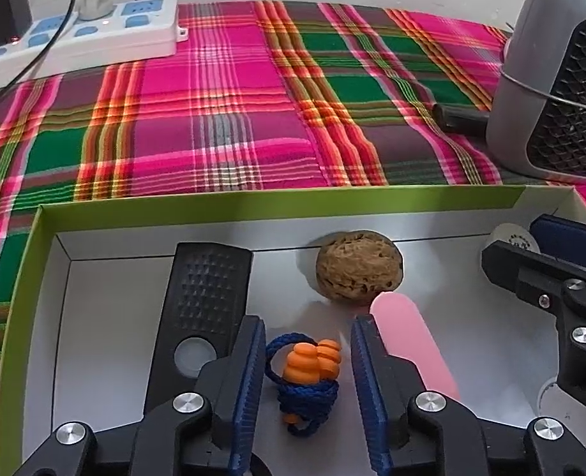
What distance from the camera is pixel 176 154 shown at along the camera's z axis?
7.59 inches

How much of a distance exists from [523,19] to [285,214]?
162 millimetres

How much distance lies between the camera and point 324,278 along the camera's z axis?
0.139 m

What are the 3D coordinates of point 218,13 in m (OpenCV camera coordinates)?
(-0.071, -0.208, 0.318)

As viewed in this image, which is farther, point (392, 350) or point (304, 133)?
point (304, 133)

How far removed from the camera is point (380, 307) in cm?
12.2

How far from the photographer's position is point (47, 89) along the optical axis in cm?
22.7

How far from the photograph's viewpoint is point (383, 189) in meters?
0.141

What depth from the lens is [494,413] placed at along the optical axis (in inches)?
4.96

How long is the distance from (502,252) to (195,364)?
0.390 feet

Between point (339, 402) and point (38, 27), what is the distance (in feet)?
1.131

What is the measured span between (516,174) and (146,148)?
214mm

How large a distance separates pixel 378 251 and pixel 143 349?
0.295ft

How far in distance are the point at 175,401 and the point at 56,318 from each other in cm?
8.1

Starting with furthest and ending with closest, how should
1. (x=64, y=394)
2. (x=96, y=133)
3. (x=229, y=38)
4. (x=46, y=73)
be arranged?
(x=229, y=38), (x=46, y=73), (x=96, y=133), (x=64, y=394)

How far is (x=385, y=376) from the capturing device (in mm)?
87

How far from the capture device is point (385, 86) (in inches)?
10.17

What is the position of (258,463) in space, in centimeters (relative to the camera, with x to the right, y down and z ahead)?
(-1.0, 6.6, 10.1)

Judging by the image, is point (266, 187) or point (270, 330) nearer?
point (270, 330)

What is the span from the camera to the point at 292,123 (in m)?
0.217

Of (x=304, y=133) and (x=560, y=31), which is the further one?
(x=304, y=133)

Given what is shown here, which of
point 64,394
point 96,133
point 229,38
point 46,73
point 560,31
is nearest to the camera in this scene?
point 64,394

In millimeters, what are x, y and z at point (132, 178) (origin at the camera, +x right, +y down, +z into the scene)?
(-79, -29, 180)
